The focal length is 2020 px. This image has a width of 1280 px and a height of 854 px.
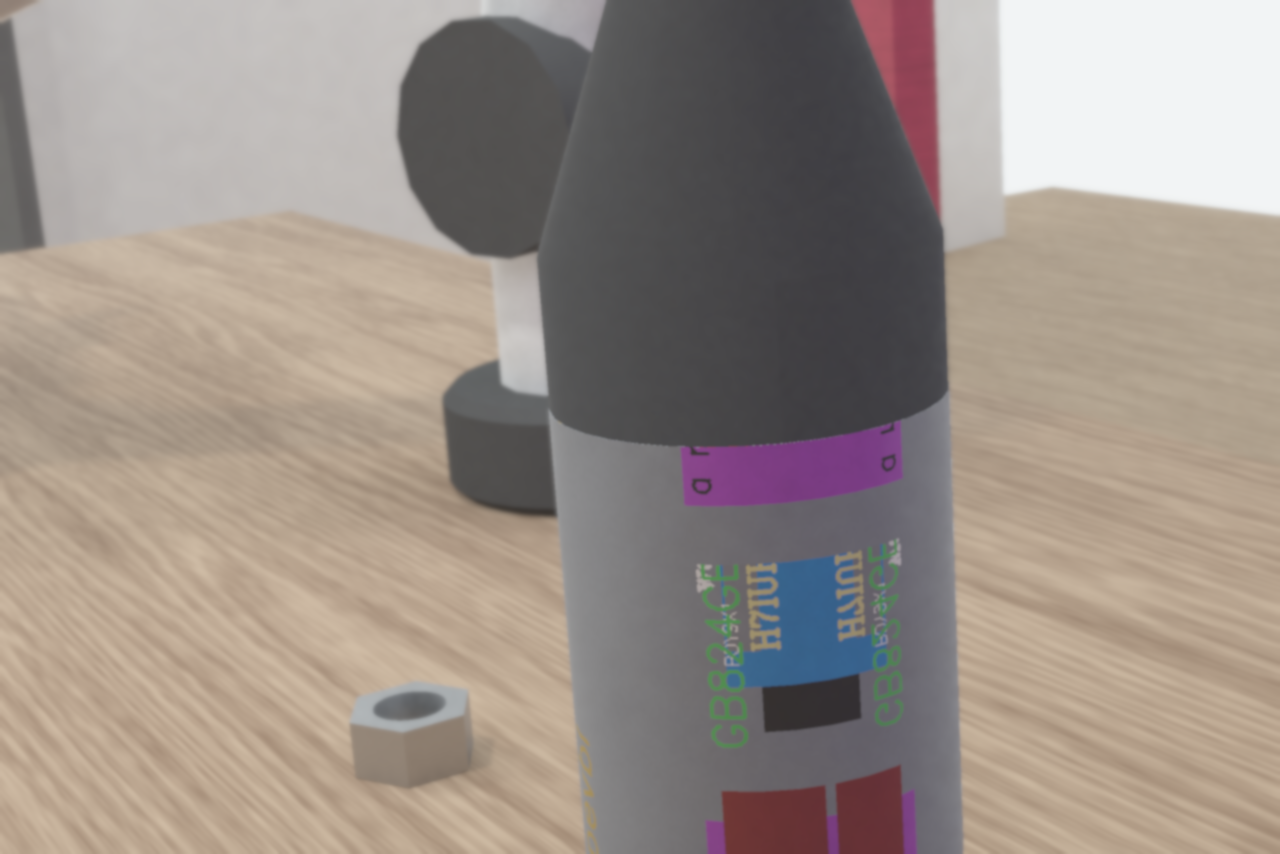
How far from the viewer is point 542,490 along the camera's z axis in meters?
0.628

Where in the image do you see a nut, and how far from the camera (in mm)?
[411, 734], 446 mm

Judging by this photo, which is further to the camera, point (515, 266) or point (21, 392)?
point (21, 392)

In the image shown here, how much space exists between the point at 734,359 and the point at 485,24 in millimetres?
352

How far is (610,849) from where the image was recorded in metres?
0.307

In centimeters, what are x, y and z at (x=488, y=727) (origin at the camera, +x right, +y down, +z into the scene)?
(-3.6, 7.1, 47.8)

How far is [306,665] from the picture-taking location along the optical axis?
52.5 cm

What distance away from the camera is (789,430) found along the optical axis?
0.276 meters

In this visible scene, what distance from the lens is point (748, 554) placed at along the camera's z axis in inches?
11.02

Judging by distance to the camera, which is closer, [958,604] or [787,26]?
[787,26]

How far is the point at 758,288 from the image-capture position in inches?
10.64

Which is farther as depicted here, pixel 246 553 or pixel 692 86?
pixel 246 553

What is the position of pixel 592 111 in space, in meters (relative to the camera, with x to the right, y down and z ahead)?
(-0.007, -0.044, 0.284)

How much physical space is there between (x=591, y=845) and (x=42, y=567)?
0.353 meters

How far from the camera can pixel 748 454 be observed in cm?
27.6

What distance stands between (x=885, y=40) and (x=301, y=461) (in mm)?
1076

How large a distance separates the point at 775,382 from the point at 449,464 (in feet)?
1.300

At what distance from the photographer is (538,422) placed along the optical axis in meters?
0.623
